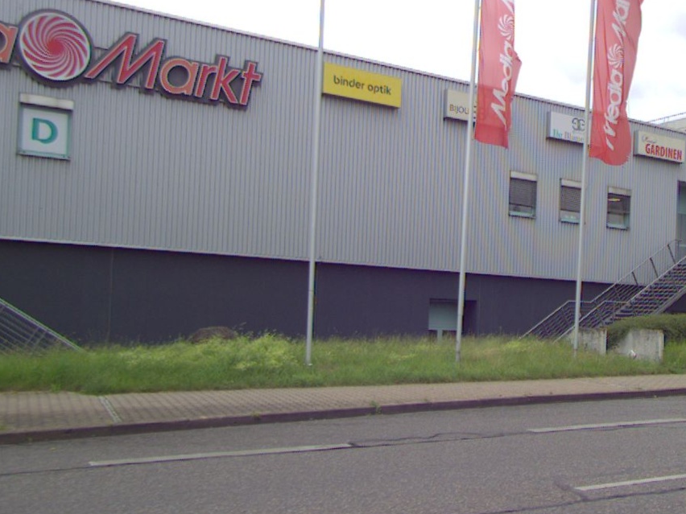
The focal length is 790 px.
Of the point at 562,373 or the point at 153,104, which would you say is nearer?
the point at 562,373

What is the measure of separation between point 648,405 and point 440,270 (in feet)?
58.0

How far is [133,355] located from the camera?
48.2 ft

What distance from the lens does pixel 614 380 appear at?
15.2 meters

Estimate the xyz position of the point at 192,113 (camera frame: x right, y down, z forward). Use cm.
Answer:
(-461, -427, 2567)

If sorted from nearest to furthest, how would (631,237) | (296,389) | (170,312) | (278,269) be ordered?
(296,389) → (170,312) → (278,269) → (631,237)

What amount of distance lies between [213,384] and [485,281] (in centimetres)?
1828

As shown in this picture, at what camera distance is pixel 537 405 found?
12369 millimetres

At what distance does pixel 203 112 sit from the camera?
25.8 m

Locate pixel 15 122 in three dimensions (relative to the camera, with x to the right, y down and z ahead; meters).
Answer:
(-9.06, -3.59, 23.60)

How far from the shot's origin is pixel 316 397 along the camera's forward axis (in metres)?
12.6

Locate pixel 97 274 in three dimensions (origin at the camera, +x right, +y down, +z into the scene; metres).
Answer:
(-7.20, 0.54, 24.47)

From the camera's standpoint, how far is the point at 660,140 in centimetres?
3446

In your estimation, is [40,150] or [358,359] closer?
[358,359]

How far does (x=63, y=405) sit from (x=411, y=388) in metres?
5.62

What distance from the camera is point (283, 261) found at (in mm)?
27001

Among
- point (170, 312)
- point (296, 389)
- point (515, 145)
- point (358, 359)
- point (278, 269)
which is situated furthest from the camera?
point (515, 145)

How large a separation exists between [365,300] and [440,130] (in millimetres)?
6803

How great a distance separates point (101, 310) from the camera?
2442 centimetres

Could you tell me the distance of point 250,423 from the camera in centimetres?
1062

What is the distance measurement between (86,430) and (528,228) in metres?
23.7

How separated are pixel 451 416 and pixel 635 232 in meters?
25.5

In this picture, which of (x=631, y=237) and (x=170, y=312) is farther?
(x=631, y=237)
